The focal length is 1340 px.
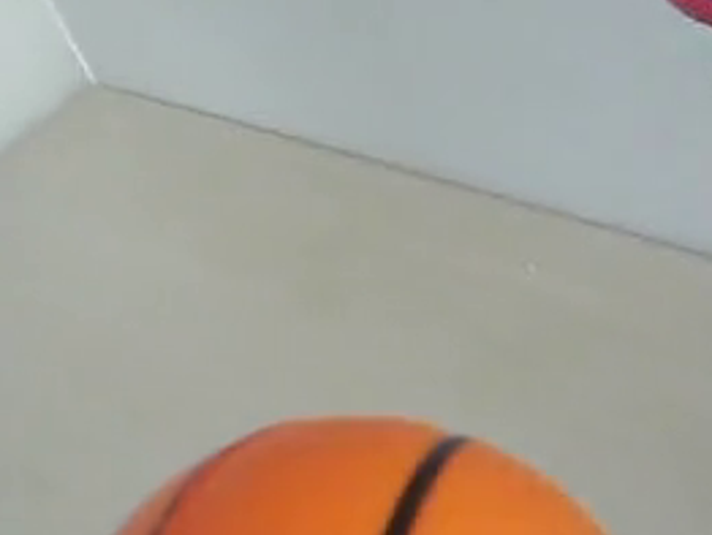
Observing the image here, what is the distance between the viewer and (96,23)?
3.090 ft

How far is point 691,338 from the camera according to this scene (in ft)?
1.783

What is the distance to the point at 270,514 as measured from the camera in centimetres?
10.1

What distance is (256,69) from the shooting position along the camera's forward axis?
0.803m

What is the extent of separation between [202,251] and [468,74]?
0.689 ft

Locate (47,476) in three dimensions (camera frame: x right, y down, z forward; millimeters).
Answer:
(-151, 103, 656)

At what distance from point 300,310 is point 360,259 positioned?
0.042 meters

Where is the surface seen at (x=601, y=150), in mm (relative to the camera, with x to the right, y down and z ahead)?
(109, -52, 595)

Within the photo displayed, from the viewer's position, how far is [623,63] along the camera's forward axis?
54.5 centimetres

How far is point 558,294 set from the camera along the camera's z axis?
0.602 meters

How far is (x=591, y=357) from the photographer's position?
560 millimetres

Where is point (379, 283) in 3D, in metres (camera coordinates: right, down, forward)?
(0.012, 0.008, 0.670)

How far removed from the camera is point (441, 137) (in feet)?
2.277

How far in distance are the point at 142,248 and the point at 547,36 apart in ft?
1.062

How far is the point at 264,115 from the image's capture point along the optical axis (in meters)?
0.837
